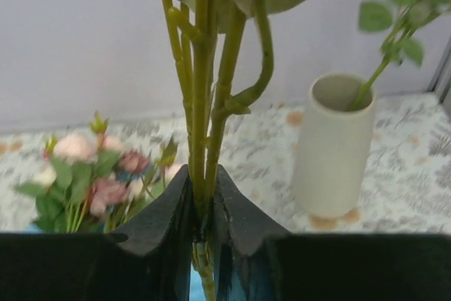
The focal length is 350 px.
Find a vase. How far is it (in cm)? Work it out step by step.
Position in the image: (333, 143)
Edges: (299, 138), (368, 153)
Size in the image = √((368 - 299)² + (153 - 138)²) = 71 px
True size ≈ 8.2 cm
Distance from the camera = focal length × true size / size in the image = 350 × 8.2 / 71 = 40.4 cm
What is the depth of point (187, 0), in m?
0.090
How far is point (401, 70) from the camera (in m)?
0.627
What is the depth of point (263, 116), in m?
0.672
